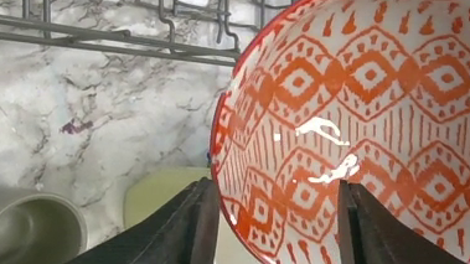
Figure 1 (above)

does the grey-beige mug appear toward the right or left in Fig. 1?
left
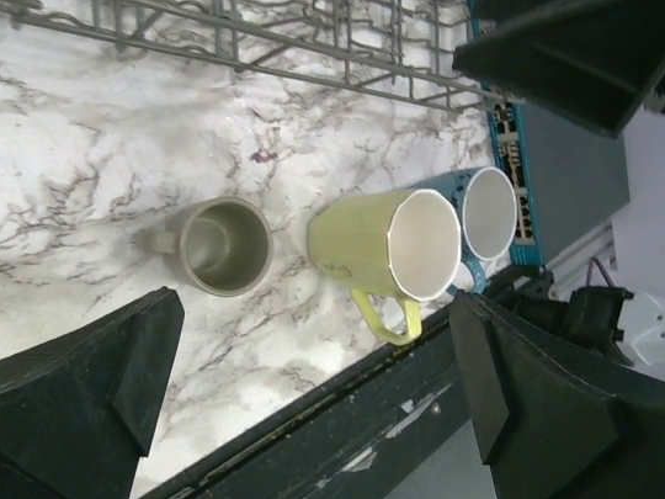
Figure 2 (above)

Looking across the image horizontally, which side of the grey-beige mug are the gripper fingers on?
right
